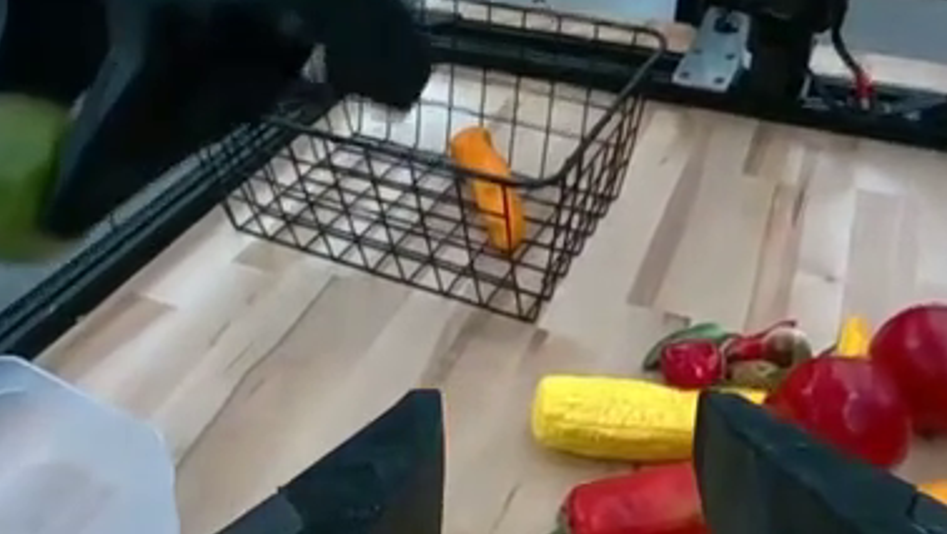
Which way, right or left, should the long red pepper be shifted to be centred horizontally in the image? left
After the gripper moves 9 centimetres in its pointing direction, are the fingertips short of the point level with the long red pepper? yes
